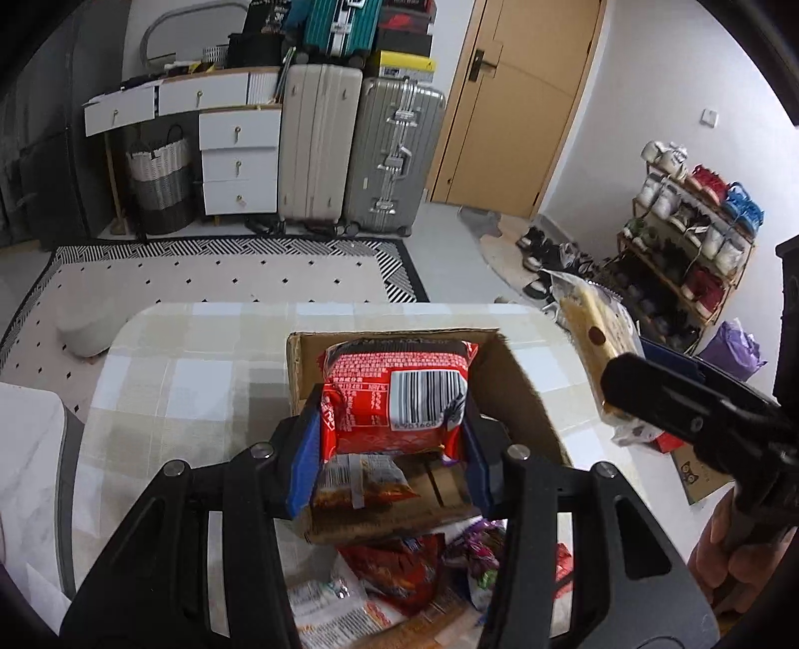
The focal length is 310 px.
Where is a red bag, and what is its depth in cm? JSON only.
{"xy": [392, 395], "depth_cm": 10.2}
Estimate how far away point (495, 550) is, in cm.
19.9
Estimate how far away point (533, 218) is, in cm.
217.5
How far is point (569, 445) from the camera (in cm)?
33.3
